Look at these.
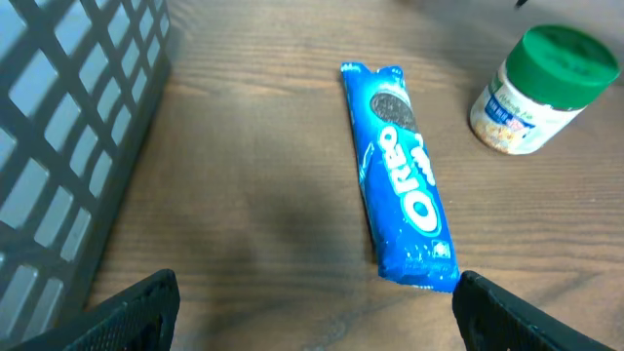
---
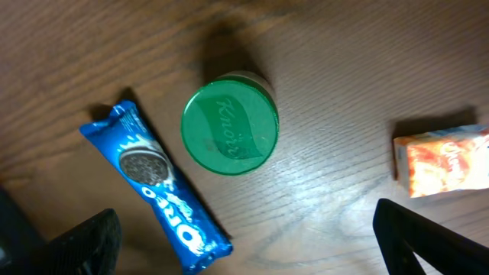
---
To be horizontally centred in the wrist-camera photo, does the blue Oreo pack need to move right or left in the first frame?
left
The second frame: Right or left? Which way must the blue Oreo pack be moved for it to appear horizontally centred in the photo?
right
